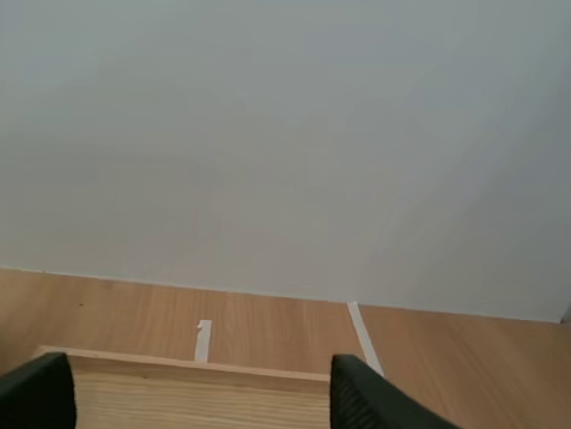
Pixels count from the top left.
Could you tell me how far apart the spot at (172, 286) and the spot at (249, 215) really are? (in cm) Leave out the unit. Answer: 12.2
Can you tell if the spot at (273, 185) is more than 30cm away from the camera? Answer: yes
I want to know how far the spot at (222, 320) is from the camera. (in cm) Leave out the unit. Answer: 46.7
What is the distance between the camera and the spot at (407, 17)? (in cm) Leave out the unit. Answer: 42.5
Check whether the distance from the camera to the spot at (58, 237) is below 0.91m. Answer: yes
